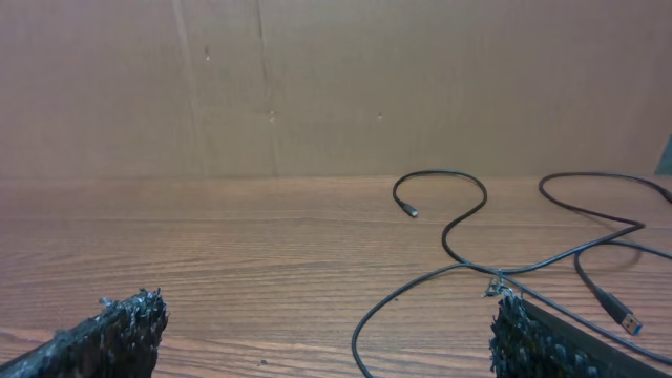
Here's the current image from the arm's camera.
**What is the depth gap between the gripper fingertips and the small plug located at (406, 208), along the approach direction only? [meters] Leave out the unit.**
0.382

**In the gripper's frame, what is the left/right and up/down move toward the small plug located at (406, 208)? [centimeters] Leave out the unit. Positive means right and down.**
10.8, 17.0

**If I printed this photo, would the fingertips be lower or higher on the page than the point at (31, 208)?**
lower

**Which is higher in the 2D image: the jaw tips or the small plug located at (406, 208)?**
the small plug located at (406, 208)

